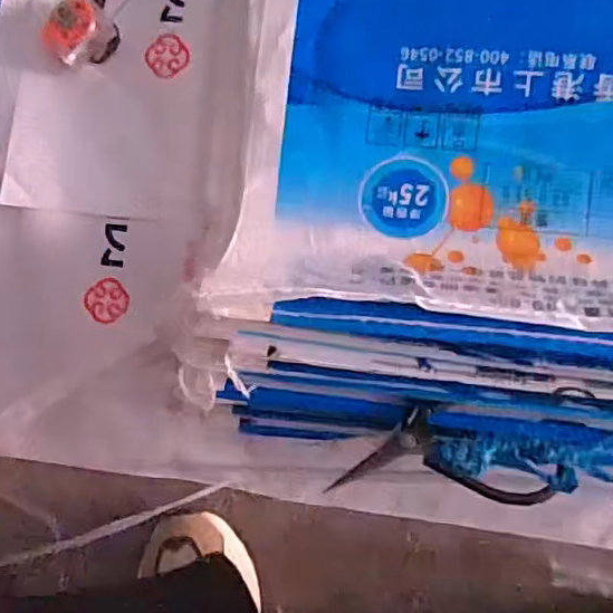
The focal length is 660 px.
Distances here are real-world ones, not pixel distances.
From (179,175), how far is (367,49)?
20.5cm

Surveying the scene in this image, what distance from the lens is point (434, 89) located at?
0.55 metres

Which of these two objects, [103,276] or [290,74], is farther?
[103,276]

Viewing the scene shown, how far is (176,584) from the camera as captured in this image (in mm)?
535

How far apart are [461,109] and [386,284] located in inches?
6.79

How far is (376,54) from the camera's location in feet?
1.83

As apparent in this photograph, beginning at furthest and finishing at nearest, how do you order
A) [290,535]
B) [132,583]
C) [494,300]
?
[290,535], [132,583], [494,300]

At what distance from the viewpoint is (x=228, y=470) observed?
0.60m

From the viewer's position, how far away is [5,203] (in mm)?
624

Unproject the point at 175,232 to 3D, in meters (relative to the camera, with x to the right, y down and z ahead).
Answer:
(-0.126, -0.071, 0.621)

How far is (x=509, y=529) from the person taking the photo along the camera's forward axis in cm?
57.9

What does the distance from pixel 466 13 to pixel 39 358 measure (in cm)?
48.8

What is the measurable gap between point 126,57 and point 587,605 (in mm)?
625

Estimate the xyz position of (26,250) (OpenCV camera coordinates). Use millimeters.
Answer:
(-275, -55, 627)

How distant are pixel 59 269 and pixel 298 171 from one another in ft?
0.83

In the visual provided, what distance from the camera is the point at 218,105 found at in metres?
0.59

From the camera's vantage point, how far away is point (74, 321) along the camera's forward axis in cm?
61.6

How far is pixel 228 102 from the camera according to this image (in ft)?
1.91

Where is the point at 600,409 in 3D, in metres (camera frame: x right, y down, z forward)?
(0.200, 0.069, 0.474)

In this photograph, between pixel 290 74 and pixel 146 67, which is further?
pixel 146 67

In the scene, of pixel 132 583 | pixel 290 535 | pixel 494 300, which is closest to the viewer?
pixel 494 300

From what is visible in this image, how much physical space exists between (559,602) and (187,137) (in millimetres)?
509

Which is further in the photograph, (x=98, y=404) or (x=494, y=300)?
(x=98, y=404)
